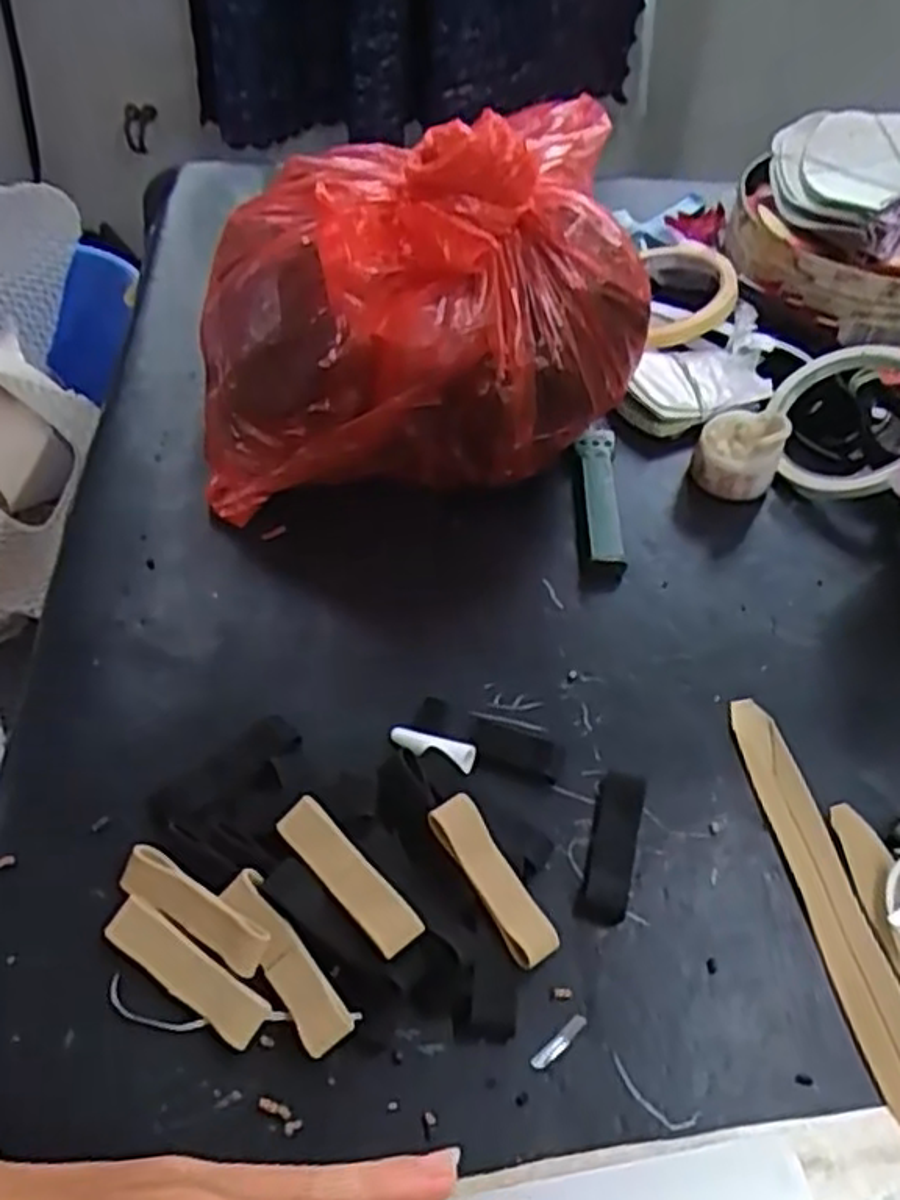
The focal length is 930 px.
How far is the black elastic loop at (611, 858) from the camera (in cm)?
35.1
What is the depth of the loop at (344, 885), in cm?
31.4
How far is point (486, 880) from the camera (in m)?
0.315
